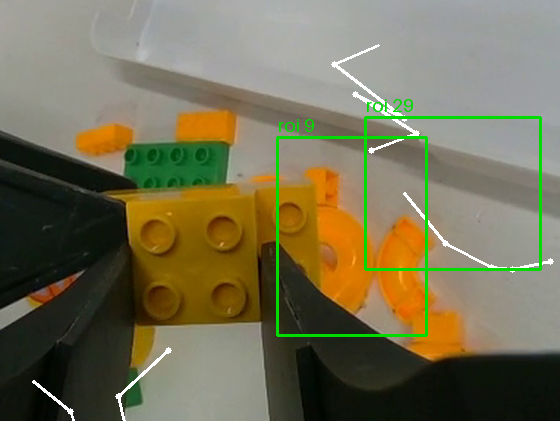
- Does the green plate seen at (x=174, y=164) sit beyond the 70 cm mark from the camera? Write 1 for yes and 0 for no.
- 0
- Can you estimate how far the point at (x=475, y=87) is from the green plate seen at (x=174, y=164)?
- 14.9 cm
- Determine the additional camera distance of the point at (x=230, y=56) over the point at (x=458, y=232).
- 5.9 cm
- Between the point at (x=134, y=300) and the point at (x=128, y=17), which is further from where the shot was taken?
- The point at (x=128, y=17)
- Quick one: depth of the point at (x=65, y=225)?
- 14.2 cm
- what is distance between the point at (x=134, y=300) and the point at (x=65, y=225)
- 2.8 cm
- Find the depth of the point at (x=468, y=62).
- 24.1 cm
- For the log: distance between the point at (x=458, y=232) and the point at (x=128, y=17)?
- 21.4 cm
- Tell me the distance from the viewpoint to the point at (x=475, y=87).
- 23.9 cm
